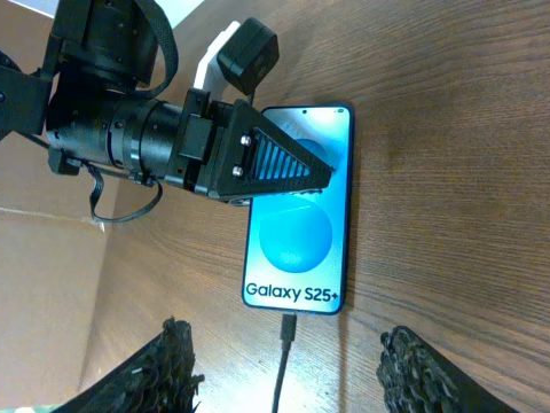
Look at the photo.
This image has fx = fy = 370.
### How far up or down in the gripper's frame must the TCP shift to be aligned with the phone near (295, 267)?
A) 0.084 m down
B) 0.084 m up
A)

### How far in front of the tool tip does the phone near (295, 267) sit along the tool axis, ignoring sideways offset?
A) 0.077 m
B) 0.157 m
B)

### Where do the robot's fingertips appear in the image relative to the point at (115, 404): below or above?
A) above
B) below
A)

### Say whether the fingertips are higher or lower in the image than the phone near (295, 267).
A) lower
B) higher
A)

